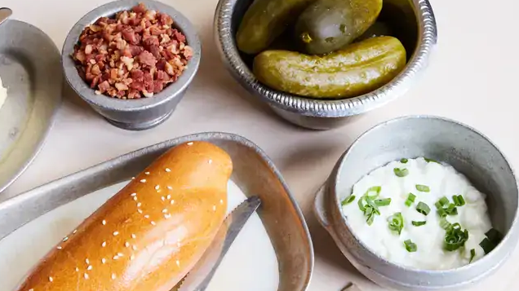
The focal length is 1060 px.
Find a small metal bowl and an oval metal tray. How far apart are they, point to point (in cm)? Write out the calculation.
Small metal bowl: at (393, 12), depth ≈ 80.3 cm
Oval metal tray: at (74, 188), depth ≈ 76.5 cm
Gap across the image ≈ 27.2 cm
Depth gap = 80.3 − 76.5 = 3.8 cm
Distance = √(gap across the image² + depth gap²) = √(27.2² + 3.8²) = 27.5 cm
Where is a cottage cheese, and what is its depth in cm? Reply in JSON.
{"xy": [432, 227], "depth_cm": 72.9}
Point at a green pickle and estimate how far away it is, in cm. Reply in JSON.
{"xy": [333, 68], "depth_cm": 75.0}
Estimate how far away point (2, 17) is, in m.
0.813
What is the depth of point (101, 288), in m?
0.699
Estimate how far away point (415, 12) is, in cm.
78.3
